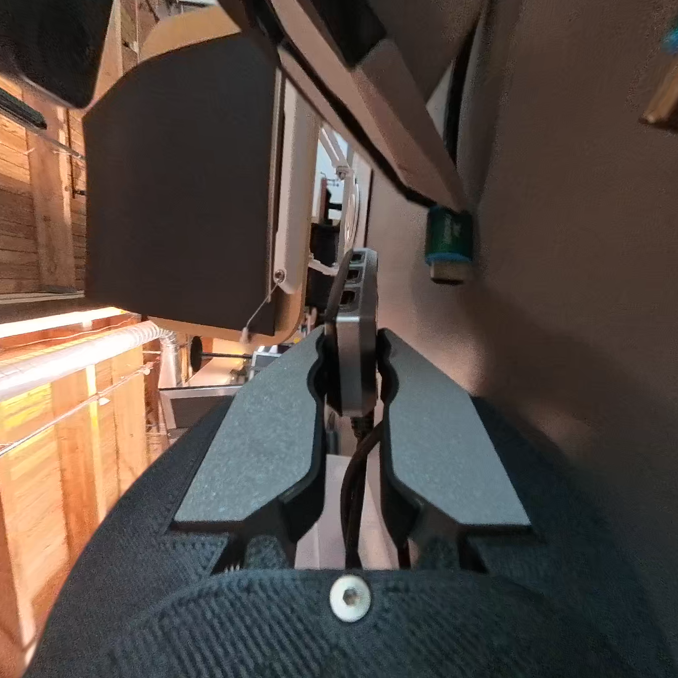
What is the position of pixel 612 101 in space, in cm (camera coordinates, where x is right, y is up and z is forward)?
(6.9, 5.9, 8.6)

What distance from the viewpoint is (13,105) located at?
111.09 inches

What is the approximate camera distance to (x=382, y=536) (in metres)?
0.239

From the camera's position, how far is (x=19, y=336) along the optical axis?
3154mm

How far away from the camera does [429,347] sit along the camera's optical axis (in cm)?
18.7

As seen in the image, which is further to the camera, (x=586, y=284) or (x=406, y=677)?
(x=586, y=284)

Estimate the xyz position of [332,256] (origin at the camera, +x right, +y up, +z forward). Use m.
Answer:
(-0.024, 0.454, 1.946)

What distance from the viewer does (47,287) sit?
147.32 inches

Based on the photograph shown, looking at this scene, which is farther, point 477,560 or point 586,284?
point 586,284

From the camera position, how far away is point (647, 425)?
67 millimetres

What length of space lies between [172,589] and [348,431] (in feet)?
1.269

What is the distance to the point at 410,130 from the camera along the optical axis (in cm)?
12.3

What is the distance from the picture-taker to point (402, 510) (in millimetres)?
68

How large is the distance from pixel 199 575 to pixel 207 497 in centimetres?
1.5

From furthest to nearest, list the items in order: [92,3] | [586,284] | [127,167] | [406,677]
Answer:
[127,167], [92,3], [586,284], [406,677]

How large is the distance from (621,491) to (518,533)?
0.033m

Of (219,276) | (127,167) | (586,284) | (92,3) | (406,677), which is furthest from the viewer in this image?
(127,167)

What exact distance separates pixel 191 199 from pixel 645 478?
1.467 feet

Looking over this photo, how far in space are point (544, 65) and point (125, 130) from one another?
0.527m

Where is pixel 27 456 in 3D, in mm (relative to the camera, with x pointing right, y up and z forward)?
(-3138, -1208, 3514)

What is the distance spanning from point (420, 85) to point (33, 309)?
357.7 centimetres

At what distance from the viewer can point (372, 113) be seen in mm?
122
